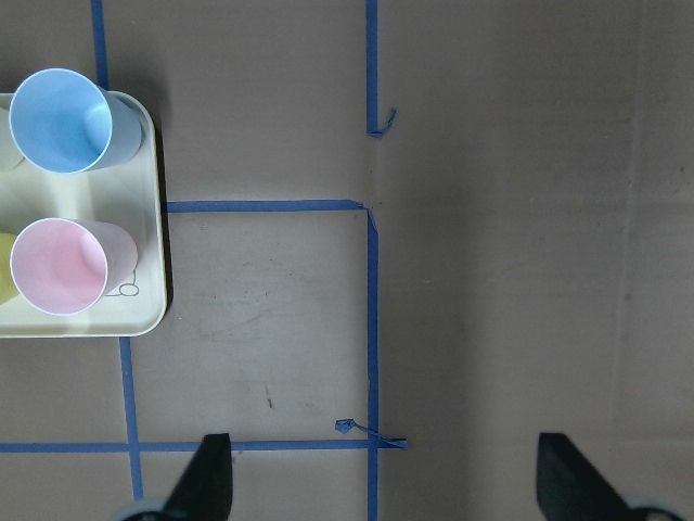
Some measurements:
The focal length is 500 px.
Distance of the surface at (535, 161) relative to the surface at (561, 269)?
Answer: ~106 mm.
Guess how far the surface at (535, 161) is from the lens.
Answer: ~461 mm.
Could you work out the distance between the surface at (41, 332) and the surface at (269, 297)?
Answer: ~222 mm.
